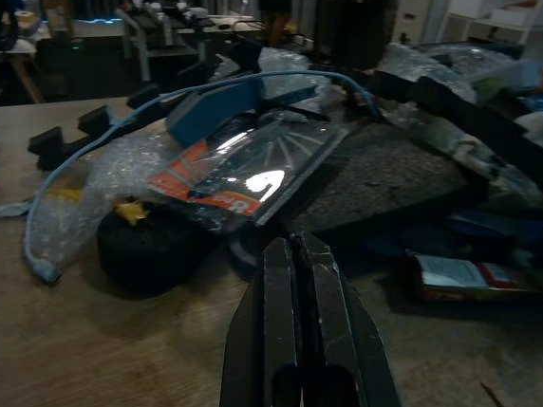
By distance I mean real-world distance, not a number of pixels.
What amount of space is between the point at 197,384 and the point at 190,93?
0.821 feet

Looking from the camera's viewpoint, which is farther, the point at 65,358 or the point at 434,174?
the point at 434,174

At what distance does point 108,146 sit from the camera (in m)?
0.33

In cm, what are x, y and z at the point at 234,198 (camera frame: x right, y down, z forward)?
(-2.3, -0.3, 24.3)

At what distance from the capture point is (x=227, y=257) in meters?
0.29

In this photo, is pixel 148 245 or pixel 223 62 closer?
pixel 148 245

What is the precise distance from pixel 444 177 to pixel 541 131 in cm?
10.0

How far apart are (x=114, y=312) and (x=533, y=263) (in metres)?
0.30

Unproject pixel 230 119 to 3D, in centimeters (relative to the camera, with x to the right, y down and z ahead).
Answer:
(-3.5, -7.4, 33.6)

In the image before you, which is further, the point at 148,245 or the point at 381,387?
the point at 148,245

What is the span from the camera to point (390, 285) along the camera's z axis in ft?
0.91

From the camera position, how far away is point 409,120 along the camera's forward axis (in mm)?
335

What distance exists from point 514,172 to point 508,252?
65mm

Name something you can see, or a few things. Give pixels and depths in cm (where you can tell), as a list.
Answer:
- packet (242, 167): 27.3 cm
- light blue cable (121, 123)

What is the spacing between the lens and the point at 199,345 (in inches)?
8.83

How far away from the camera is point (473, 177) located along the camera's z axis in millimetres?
269

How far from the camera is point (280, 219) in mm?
246

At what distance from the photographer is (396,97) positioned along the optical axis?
13.73 inches
